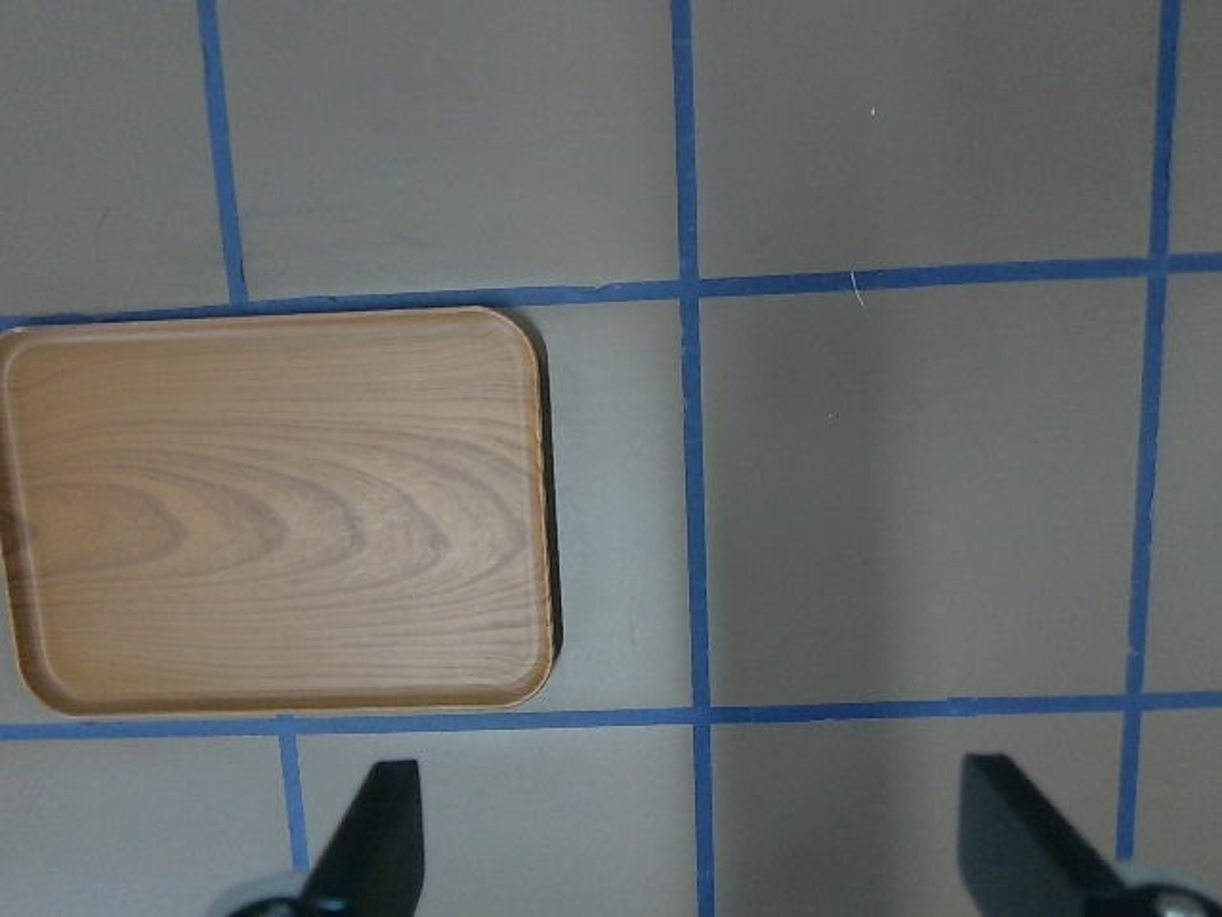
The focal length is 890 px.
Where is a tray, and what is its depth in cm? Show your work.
Location: (264, 514)
Edge pixels: (265, 318), (281, 708)
Span in pixels = √((281 - 265)² + (708 - 318)²) = 390 px
Actual span ≈ 22.4 cm
Depth = focal length × actual span / span in pixels = 890 × 22.4 / 390 = 51.1 cm
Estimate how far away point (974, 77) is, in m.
0.448
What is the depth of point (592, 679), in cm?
50.8
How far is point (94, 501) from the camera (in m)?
0.500
